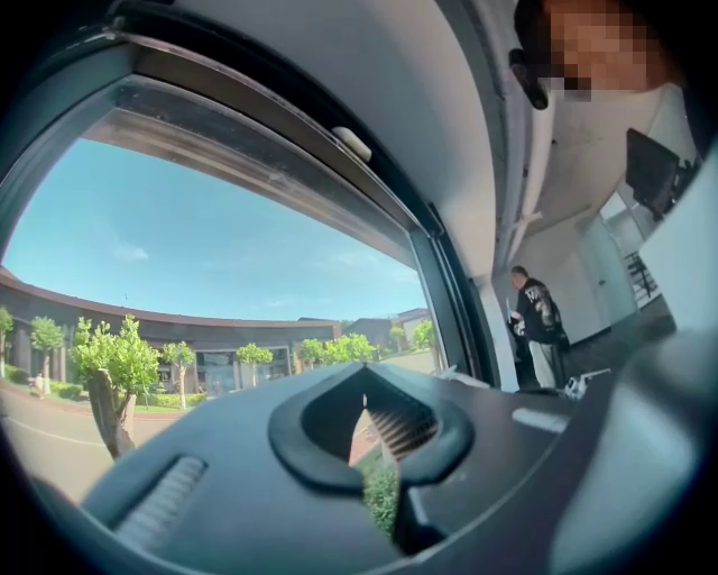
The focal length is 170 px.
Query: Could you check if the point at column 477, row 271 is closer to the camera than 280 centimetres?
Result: Yes
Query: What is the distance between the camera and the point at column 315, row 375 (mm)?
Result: The camera is 83 millimetres from the point at column 315, row 375.
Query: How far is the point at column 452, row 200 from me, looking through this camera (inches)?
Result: Maybe 21.1 inches.
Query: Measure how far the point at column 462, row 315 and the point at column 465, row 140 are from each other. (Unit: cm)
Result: Somewhere around 48.8 centimetres.
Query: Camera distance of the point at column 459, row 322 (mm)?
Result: 458 millimetres, roughly.
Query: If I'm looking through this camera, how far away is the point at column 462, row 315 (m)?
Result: 0.457 metres or so.
